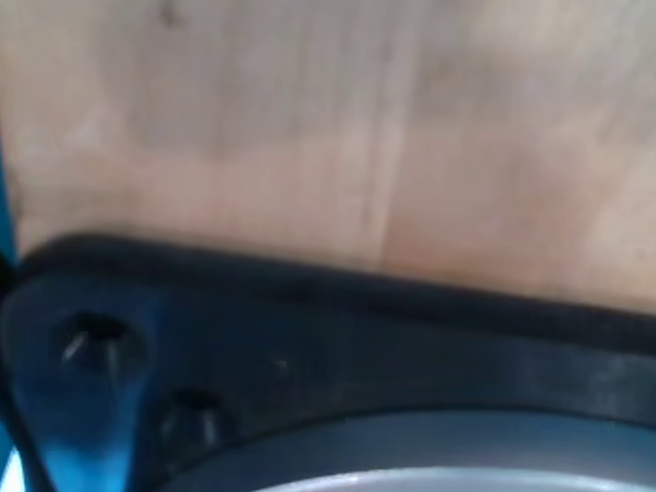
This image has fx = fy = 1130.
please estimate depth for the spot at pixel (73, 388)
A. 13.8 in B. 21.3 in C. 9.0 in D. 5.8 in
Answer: D
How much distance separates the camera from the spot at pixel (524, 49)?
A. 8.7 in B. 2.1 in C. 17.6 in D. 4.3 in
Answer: D
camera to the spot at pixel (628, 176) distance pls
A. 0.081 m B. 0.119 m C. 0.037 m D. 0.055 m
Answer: B
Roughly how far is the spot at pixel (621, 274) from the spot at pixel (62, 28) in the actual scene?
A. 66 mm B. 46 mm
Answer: A
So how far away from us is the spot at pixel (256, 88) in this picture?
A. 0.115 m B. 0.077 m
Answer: A
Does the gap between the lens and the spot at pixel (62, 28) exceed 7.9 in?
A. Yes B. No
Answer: B
